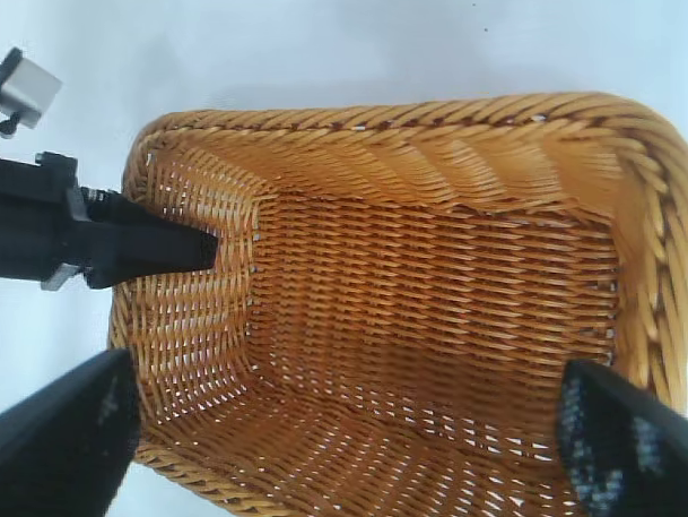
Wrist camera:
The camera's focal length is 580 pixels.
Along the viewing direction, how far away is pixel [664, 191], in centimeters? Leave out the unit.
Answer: 16.5
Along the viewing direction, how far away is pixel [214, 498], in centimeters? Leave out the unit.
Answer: 28.5
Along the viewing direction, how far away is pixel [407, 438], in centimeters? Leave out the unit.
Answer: 30.3
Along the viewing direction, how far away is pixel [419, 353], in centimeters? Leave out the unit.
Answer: 30.1
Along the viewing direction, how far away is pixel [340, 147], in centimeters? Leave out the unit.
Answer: 25.2
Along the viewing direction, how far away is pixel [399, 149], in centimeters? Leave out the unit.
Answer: 23.7
